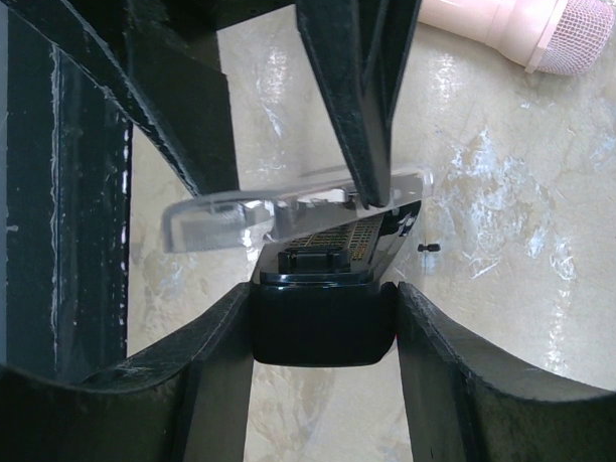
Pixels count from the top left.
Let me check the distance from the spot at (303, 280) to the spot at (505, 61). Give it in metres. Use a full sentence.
The distance from the spot at (303, 280) to the spot at (505, 61) is 0.244 metres.
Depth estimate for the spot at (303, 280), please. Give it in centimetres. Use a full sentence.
Looking through the camera, the spot at (303, 280) is about 12.6 centimetres away.
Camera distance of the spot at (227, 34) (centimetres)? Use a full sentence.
The range from the camera to the spot at (227, 34) is 33.3 centimetres.
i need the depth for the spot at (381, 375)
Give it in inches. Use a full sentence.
Seen from the camera, the spot at (381, 375) lies at a depth of 12.6 inches.
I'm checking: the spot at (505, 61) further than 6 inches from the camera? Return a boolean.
True
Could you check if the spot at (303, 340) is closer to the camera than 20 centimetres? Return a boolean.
True
